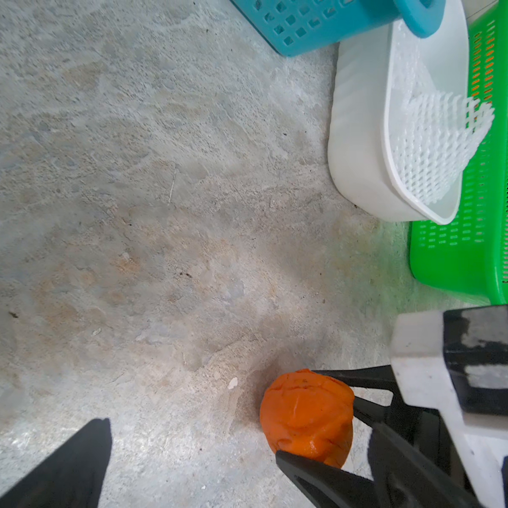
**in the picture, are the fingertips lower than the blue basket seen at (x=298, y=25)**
yes

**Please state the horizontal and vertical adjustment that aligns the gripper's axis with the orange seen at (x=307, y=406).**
right 4.2 centimeters and down 7.2 centimeters

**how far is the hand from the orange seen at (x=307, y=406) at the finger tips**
10.6 centimeters

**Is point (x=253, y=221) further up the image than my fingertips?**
yes

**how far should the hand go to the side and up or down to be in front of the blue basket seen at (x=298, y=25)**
right 3.9 centimeters and up 14.0 centimeters

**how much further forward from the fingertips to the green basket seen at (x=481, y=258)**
19.7 centimeters

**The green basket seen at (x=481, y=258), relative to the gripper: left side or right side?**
right

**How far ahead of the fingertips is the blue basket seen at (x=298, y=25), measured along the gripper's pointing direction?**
18.6 centimeters

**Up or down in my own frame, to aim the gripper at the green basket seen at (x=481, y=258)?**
down

